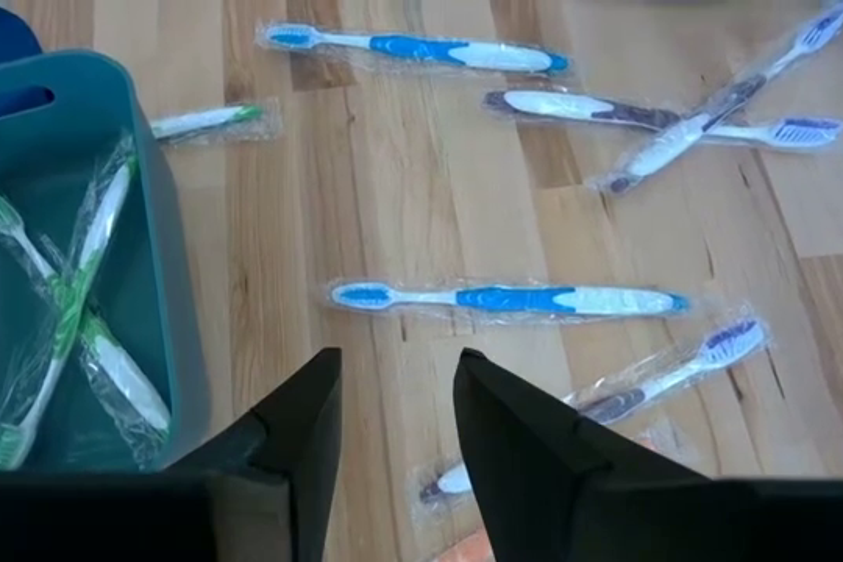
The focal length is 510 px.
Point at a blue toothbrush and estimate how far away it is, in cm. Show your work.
Pixel: (484, 55)
Opposite edges: (264, 34), (568, 63)
Size in pixels = √((568 - 264)² + (63 - 34)²) = 305 px
Physical size ≈ 19.1 cm
Depth = focal length × physical size / size in pixels = 510 × 19.1 / 305 = 31.9 cm
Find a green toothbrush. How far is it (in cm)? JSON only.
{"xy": [10, 442], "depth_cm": 24.7}
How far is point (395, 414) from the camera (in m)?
0.258
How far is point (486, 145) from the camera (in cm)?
29.7
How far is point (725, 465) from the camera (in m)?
0.242
